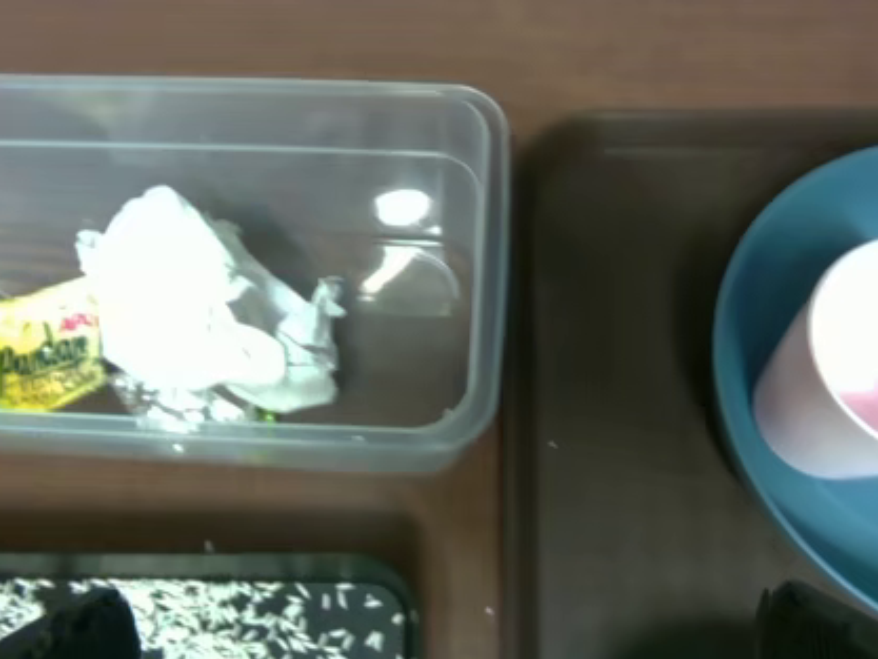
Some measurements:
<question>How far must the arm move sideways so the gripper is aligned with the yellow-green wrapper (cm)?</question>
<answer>left by 18.9</answer>
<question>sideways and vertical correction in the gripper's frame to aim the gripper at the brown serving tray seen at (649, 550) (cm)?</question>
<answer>right by 8.6, then down by 11.4</answer>
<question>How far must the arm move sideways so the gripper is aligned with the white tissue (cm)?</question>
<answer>left by 8.5</answer>
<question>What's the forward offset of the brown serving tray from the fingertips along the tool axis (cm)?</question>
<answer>15.0</answer>
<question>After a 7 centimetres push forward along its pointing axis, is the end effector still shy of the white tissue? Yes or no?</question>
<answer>yes</answer>
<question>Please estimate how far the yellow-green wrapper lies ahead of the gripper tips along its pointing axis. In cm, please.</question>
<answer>21.2</answer>
